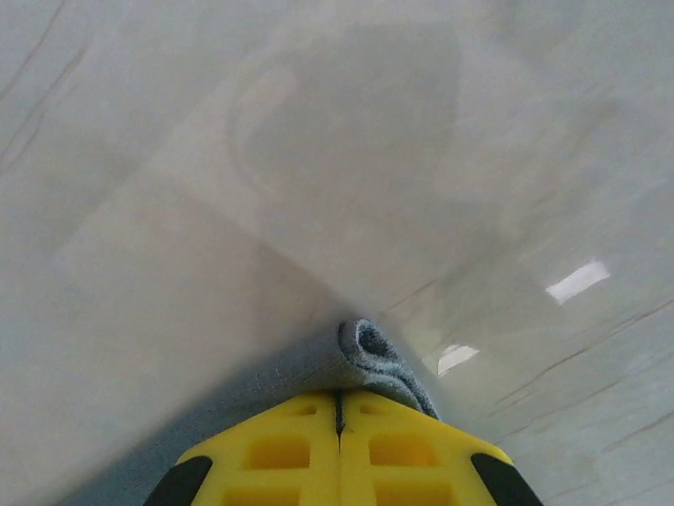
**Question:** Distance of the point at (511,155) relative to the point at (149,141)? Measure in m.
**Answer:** ~0.068 metres

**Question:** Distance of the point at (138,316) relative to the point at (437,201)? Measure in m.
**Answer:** ~0.069 metres

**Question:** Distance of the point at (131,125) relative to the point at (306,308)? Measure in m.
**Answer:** ~0.050 metres

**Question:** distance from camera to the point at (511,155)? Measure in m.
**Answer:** ~0.075 metres

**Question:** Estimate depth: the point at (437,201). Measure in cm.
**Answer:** ~7.8 centimetres

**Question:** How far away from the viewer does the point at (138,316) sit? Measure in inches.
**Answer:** ~3.6 inches

